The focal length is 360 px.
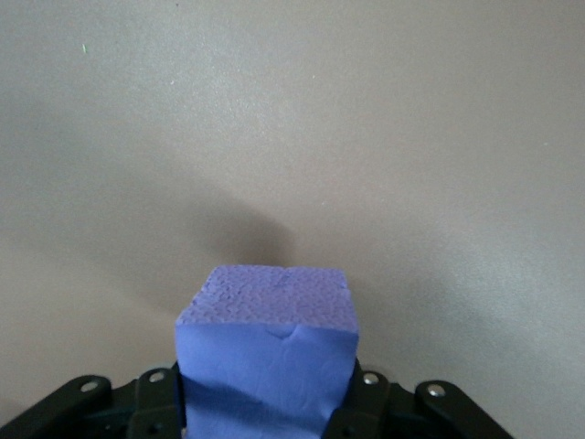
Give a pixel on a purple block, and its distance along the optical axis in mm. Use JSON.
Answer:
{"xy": [268, 347], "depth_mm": 114}

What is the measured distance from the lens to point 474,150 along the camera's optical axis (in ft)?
0.660

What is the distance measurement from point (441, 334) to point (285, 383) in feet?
0.453

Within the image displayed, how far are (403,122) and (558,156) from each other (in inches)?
3.64

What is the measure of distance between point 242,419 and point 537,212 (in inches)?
7.71

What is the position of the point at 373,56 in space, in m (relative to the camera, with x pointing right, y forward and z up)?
(0.043, 0.194, 0.092)

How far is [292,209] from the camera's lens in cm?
20.6

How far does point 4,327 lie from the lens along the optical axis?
0.706ft

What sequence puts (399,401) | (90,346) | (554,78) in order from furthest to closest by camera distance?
(90,346) > (554,78) > (399,401)

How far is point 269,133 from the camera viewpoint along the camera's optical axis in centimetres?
19.9

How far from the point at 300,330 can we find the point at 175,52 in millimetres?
166

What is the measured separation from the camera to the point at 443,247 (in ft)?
0.685

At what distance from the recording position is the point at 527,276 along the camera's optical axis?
0.693ft

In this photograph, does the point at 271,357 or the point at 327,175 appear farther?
the point at 327,175

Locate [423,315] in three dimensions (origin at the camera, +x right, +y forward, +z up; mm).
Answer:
(78, 215, -56)

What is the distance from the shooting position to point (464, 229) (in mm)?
207

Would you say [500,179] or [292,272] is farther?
[500,179]

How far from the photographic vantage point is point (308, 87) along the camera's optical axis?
19.6 centimetres
